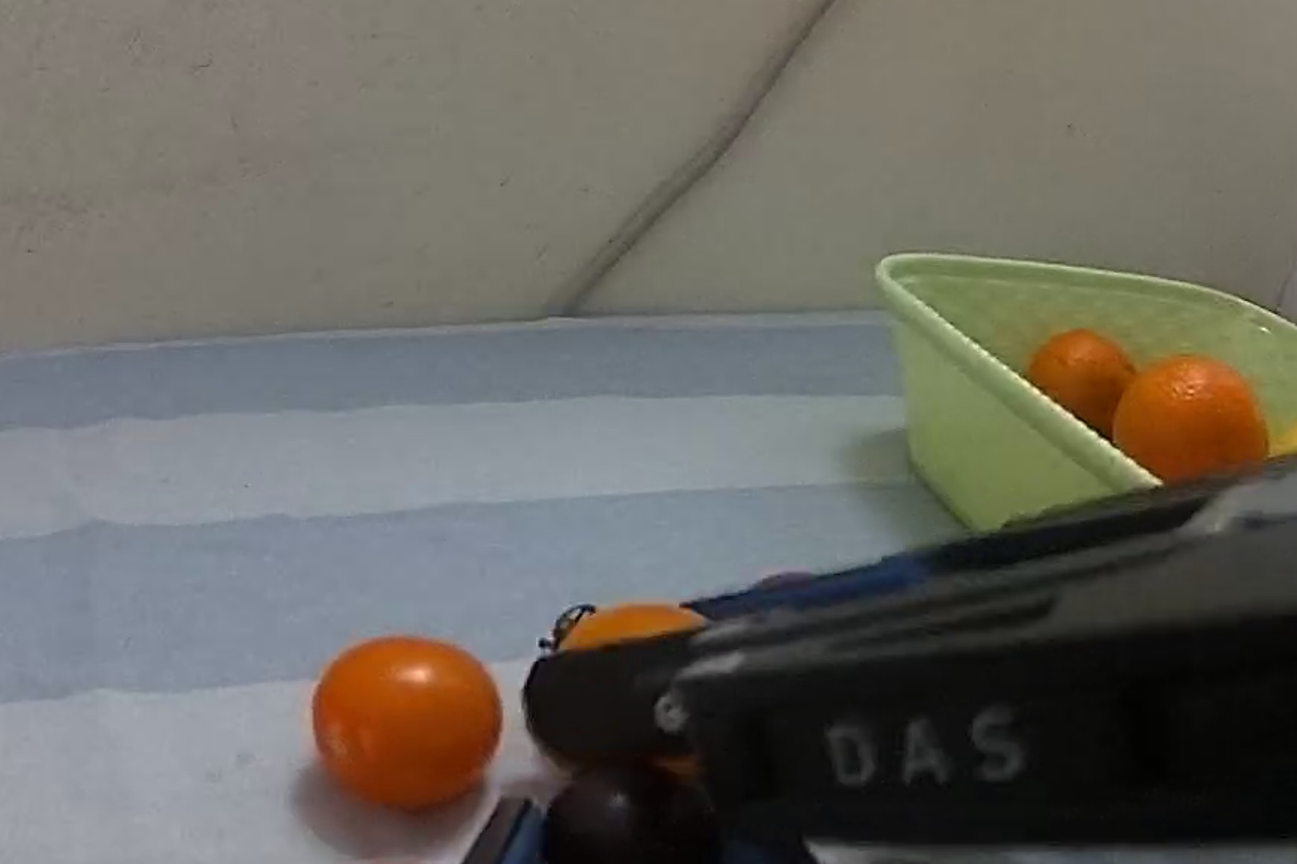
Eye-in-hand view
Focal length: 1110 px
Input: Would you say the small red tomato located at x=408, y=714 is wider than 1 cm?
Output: yes
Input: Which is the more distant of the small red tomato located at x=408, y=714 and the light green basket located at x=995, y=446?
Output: the light green basket
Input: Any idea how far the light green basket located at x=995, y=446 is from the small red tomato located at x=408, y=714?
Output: 0.160 m
